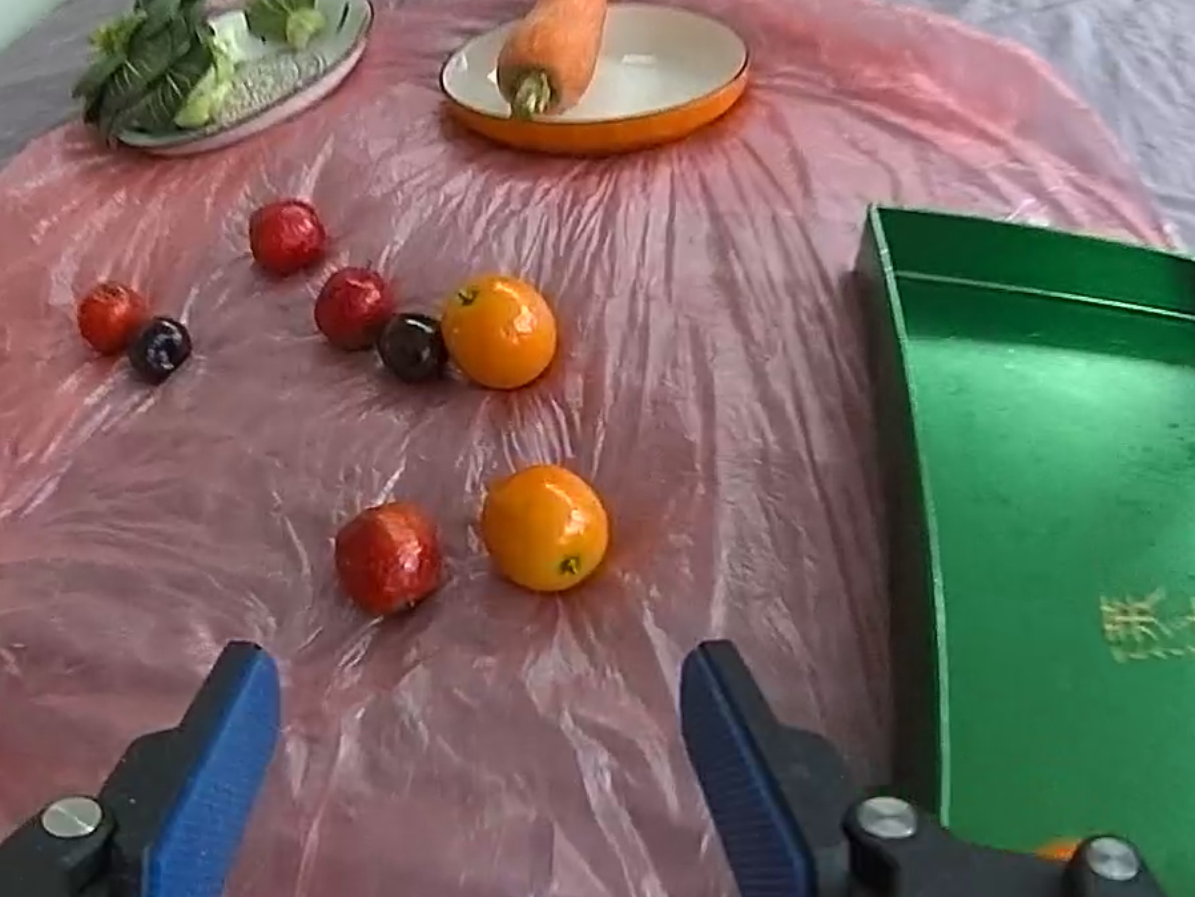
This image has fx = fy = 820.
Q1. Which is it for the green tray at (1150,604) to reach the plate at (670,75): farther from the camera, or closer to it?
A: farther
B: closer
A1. A

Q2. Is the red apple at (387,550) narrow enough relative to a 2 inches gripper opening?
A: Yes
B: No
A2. A

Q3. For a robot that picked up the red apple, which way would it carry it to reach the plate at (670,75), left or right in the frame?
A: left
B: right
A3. B

